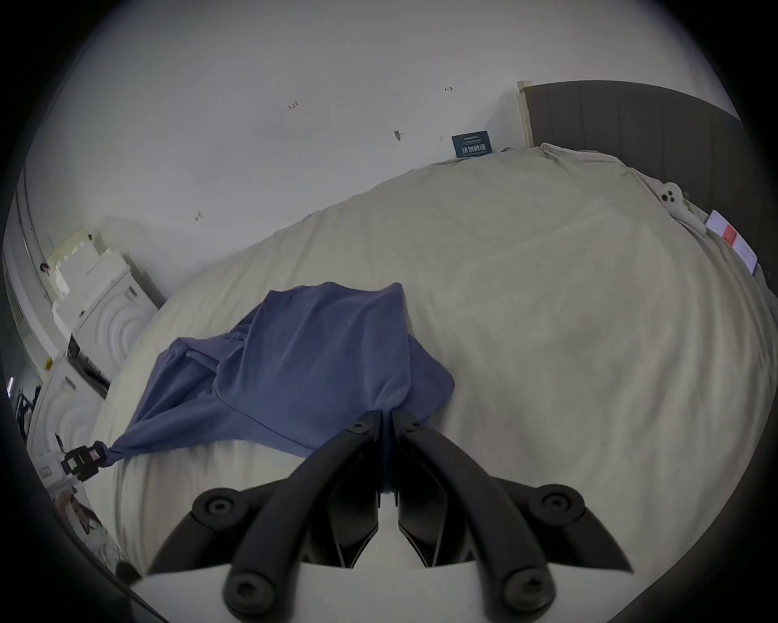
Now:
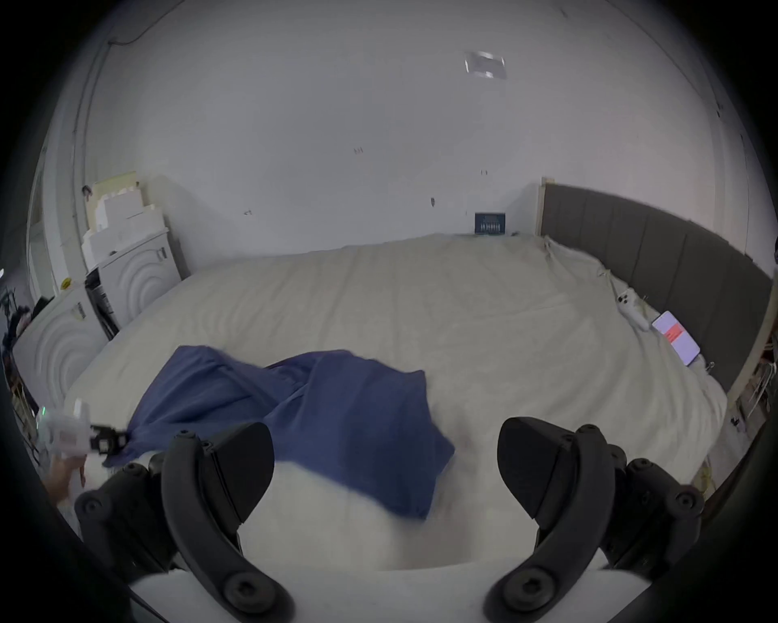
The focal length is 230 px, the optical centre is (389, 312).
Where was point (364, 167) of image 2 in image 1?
[306, 120]
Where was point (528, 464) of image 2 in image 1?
on the gripper
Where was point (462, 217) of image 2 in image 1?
[438, 145]
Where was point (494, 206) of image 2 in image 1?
[472, 125]
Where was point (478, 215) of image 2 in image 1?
[456, 139]
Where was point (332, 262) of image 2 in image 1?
[293, 235]
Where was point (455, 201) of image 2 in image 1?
[424, 128]
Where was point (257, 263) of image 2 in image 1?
[221, 265]
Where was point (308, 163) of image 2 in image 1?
[243, 139]
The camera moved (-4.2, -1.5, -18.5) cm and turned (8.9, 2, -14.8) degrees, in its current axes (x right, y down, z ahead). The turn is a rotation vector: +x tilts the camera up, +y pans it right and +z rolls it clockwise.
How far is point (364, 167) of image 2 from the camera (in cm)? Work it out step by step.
Match in image 1: (306, 120)
Lens distortion: too large to triangulate
Depth by eye ≈ 95.3 cm
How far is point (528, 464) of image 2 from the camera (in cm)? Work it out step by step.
Match in image 1: it moves with the camera, so can't triangulate
Depth by eye ≈ 6.2 cm
